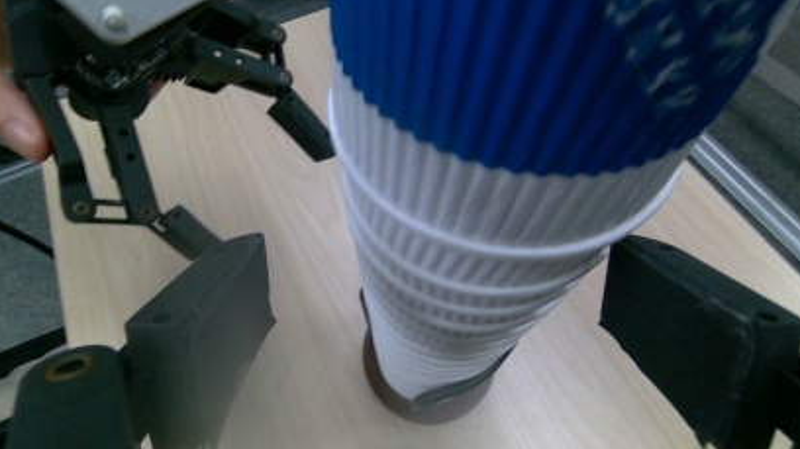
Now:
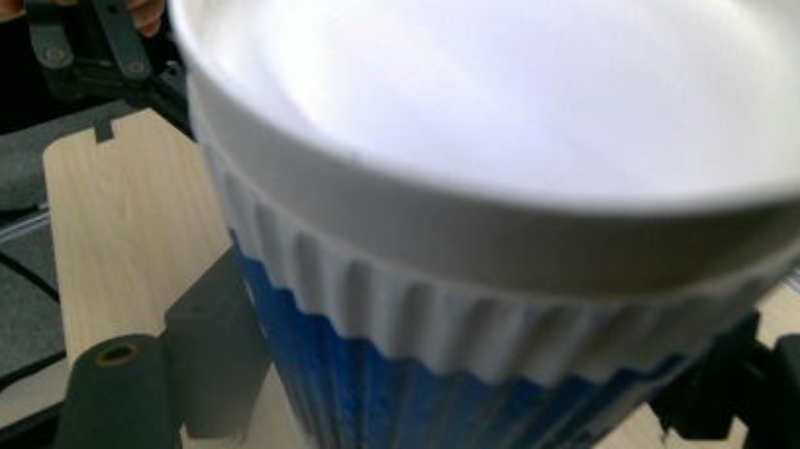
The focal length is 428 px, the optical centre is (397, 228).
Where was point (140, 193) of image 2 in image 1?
hidden
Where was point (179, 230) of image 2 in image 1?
hidden
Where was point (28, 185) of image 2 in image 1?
hidden
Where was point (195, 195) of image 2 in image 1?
[201, 181]
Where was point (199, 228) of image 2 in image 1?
[205, 222]
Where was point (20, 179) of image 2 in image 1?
hidden
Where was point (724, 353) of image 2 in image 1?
on the gripper
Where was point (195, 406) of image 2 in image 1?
on the gripper
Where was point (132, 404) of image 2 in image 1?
on the gripper
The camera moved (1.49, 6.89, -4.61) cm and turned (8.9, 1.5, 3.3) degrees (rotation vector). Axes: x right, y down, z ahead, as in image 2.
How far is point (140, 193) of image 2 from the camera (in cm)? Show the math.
In image 1: hidden, so can't triangulate
Depth by eye ≈ 48.0 cm
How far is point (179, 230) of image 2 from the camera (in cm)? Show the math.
In image 1: hidden, so can't triangulate
Depth by eye ≈ 44.9 cm
